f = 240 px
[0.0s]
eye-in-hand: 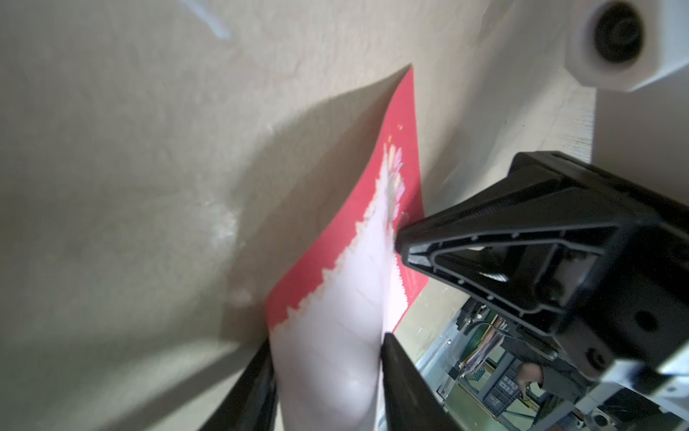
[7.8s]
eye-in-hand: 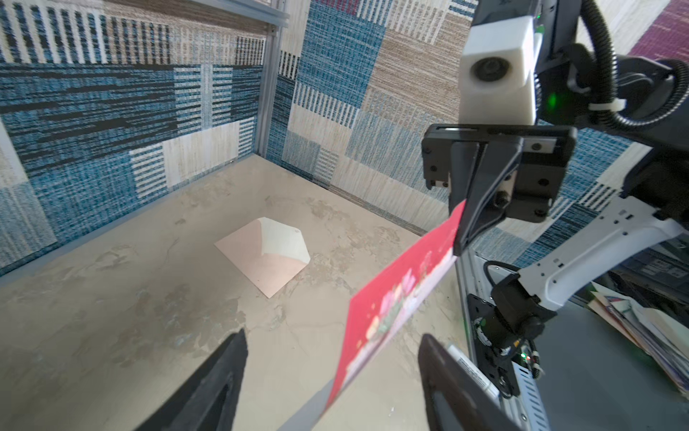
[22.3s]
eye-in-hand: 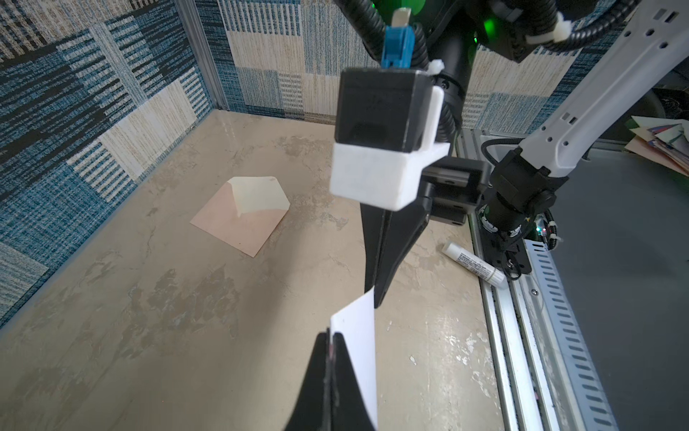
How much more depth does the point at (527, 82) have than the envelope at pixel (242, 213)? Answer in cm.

approx. 7.7 cm

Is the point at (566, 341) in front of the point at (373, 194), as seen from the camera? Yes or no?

no

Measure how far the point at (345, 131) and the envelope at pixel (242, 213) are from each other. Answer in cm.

approx. 44.2 cm

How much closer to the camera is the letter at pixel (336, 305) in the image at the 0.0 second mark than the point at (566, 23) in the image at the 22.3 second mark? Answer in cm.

7.4 cm

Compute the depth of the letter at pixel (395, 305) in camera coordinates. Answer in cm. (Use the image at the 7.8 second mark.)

approx. 9.8 cm

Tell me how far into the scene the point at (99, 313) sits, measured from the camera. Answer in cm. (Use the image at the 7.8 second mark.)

approx. 33.9 cm

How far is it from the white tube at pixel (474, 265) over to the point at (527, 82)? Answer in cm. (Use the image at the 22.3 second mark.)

approx. 45.9 cm

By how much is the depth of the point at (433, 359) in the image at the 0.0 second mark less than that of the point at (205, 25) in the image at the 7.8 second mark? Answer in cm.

7.7 cm

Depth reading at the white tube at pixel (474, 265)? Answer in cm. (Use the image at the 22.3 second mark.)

approx. 40.6 cm

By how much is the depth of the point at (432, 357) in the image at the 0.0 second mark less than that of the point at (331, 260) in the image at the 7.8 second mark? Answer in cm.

14.5 cm

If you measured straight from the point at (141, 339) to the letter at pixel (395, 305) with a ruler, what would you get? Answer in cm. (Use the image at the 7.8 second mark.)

approx. 39.2 cm

